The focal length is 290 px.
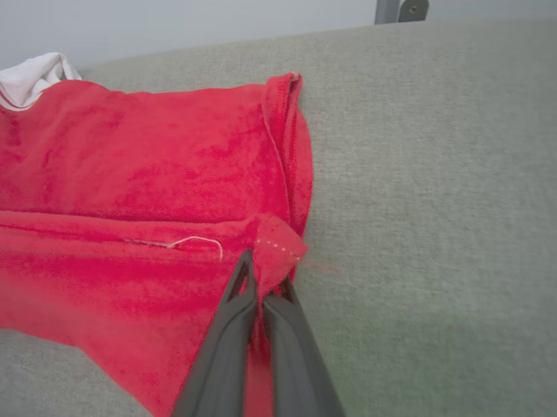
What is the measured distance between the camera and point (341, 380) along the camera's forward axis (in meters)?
0.15

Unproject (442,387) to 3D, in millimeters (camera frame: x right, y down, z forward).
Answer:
(80, 87, 143)

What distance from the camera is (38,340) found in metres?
0.17

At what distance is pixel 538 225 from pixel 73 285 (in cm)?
27.9

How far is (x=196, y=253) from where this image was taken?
0.16m

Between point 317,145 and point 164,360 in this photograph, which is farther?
point 317,145

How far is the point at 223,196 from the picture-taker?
19.0cm

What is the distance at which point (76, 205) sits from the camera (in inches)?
8.00

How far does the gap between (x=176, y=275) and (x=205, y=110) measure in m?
0.14

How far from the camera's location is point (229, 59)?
0.934ft

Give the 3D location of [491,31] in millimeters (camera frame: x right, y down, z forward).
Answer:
(192, -161, 264)

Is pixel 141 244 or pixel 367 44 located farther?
pixel 367 44

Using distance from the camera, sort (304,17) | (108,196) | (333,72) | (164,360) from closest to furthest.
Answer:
(164,360) → (108,196) → (333,72) → (304,17)

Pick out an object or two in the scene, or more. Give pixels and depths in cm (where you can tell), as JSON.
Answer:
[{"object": "table", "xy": [466, 174], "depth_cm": 19.1}, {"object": "garment", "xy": [118, 151], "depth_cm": 22.1}, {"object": "dark metal bracket", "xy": [399, 8]}]

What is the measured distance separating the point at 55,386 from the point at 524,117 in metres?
0.36

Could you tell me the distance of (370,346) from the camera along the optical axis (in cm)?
15.3

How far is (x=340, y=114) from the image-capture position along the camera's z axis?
0.23 meters

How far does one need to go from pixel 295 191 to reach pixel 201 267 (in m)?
0.08
